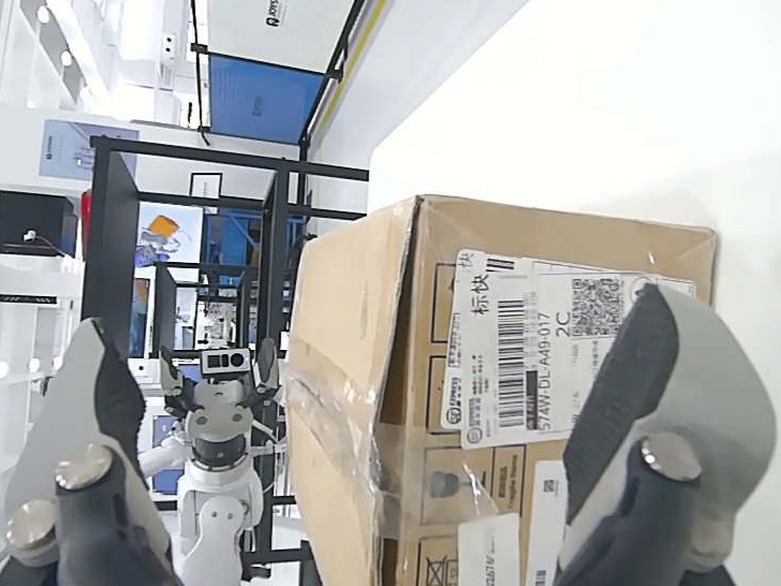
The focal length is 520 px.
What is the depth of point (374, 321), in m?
0.240
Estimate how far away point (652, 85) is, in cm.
30.9
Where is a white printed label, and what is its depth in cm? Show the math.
Pixel: (541, 333)
Opposite edges: (554, 439), (577, 265)
Size in pixels = √((577 − 554)² + (439 − 265)²) = 176 px
Actual size ≈ 7.4 cm
Distance = focal length × actual size ÷ size in pixels = 520 × 7.4 ÷ 176 = 21.9 cm
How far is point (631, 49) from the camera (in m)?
0.326
